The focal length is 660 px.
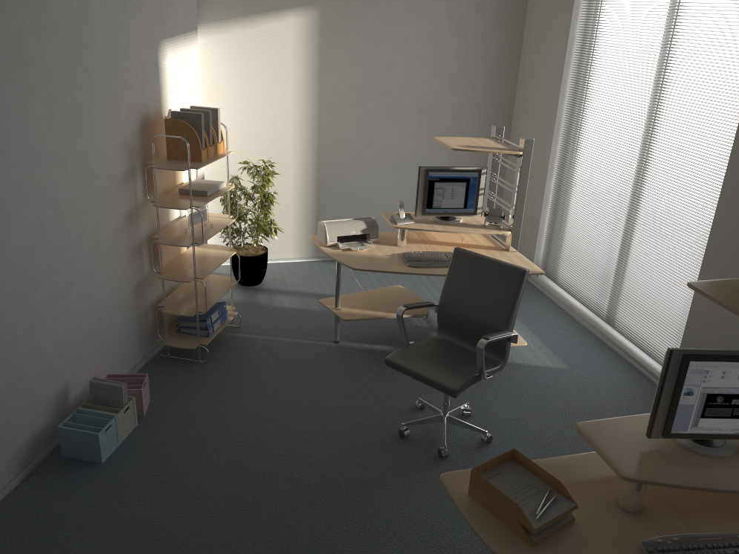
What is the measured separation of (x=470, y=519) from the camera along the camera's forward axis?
231cm

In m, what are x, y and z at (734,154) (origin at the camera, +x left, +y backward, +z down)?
(-2.15, -3.89, -0.72)

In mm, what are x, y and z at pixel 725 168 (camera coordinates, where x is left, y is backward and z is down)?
(-2194, -4061, -668)

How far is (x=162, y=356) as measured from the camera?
15.3 ft

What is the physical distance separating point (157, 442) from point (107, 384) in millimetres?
438

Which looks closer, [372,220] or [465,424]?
[465,424]

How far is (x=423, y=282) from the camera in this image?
6151 millimetres

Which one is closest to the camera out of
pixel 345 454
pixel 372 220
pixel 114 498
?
pixel 114 498

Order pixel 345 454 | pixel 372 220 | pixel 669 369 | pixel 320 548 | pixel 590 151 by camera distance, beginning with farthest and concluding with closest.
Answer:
pixel 590 151 > pixel 372 220 > pixel 345 454 > pixel 320 548 > pixel 669 369

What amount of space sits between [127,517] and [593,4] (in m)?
4.90

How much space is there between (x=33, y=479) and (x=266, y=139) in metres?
3.52

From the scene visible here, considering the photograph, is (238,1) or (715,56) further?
(238,1)

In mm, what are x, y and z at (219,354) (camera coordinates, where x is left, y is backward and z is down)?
(1075, -4731, 555)

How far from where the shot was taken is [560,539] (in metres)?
2.24

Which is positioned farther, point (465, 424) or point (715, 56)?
point (715, 56)

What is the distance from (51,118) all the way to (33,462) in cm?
181

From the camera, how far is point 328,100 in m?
5.97

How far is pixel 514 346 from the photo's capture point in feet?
16.6

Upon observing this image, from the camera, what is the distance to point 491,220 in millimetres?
4842

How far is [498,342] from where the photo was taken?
3.79 meters

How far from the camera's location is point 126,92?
13.0 ft

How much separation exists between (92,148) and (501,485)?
2.84m

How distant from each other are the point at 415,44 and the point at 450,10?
0.43 m
